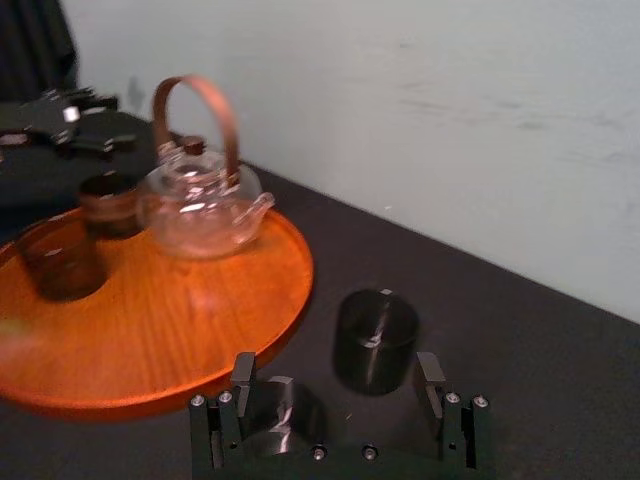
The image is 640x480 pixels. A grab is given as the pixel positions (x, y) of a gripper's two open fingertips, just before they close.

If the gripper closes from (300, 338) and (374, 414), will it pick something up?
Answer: No

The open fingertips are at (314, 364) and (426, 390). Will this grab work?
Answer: No

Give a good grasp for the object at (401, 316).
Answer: [[324, 326], [427, 352]]

